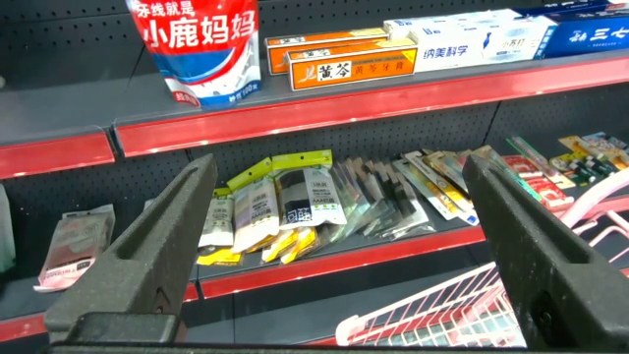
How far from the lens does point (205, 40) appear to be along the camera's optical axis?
375 millimetres

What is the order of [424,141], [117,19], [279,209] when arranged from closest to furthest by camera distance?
[117,19]
[279,209]
[424,141]

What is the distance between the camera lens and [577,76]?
1.649ft

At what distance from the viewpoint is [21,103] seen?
1.526 ft

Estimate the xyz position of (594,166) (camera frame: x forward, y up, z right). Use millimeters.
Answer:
(910, 24, 792)

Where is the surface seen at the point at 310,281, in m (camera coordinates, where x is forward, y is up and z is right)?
(1.056, -0.345, -0.007)

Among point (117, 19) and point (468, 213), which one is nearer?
point (117, 19)

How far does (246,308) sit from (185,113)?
2.517 ft

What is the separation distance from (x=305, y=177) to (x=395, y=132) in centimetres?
30.6

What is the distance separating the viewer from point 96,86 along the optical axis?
49.2 cm

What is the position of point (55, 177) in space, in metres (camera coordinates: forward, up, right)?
(0.769, -0.005, -0.607)

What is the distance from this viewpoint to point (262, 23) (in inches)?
25.40

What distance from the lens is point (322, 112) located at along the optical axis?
1.450 feet

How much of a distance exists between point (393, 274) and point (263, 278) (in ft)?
1.748

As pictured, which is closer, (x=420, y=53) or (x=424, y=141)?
(x=420, y=53)

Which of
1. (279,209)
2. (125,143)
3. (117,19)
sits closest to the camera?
(125,143)

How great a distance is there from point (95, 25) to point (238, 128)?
37.4cm

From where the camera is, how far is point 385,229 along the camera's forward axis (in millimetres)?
742

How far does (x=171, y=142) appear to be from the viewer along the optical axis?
42.5 cm

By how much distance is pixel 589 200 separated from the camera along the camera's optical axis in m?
0.445

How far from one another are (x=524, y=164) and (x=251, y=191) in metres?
0.752

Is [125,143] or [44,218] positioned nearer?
[125,143]

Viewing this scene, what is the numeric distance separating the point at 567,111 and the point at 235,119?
1.043 m
